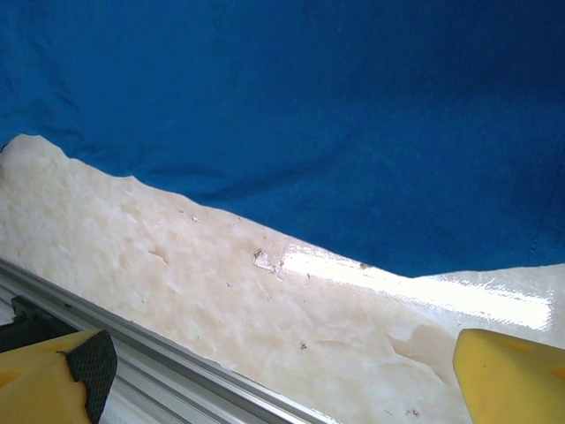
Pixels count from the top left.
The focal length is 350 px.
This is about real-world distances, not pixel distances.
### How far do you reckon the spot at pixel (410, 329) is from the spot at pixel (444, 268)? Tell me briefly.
approx 4.0 cm

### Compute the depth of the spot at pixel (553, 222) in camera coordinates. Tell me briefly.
Somewhere near 13.2 cm.

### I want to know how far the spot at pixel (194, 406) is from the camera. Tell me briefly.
Roughly 30.8 cm.

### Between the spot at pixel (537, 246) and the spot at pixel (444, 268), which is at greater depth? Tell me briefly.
The spot at pixel (444, 268), it's more distant.

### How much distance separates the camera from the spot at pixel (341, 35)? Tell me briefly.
That's 16.1 cm.

